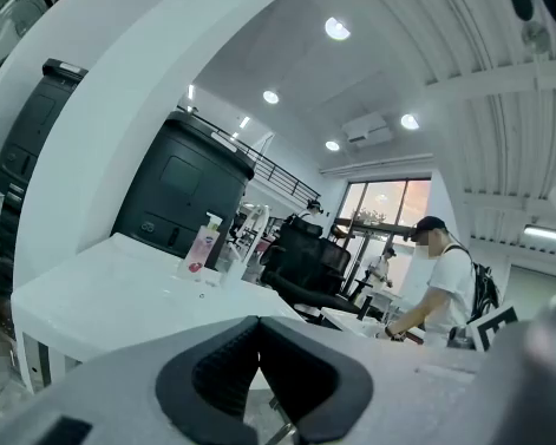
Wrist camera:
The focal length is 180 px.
Is the spot at pixel (262,165) nearer the camera than the spot at pixel (123,269), or is it the reverse? the spot at pixel (123,269)
Which lies at the greater depth: the spot at pixel (401,222) or the spot at pixel (355,170)? the spot at pixel (355,170)
Which is the closer of the two, the spot at pixel (397,262) or the spot at pixel (286,247)? the spot at pixel (286,247)
